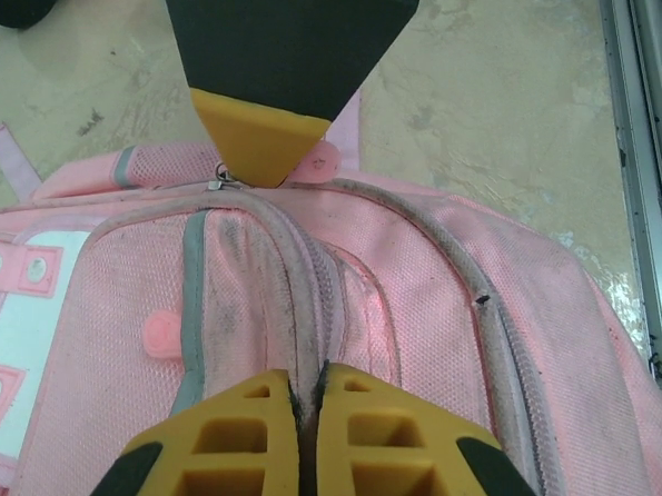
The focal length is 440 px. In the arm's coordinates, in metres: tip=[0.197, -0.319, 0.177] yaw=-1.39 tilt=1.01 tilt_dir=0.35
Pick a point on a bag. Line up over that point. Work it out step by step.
Bag: at (121, 289)
Where the gripper would land: (383, 442)
Error right in the picture: about -0.069 m
Error up in the picture: about 0.038 m
Picture right, in the arm's axes = (cos(yaw), sin(yaw)) = (cos(-1.39), sin(-1.39)) = (0.180, -0.984)
Picture up, in the arm's axes = (-sin(yaw), cos(yaw)) = (0.984, 0.180)
Move = error right * picture right + error up * picture up = -0.069 * (0.180, -0.984) + 0.038 * (0.984, 0.180) = (0.025, 0.075) m
Target = tip + move = (0.197, -0.319) + (0.025, 0.075) = (0.222, -0.244) m
Distance to move = sqrt(0.025^2 + 0.075^2) = 0.079 m
Already lined up (within 0.02 m)? 0.079 >= 0.02, so no
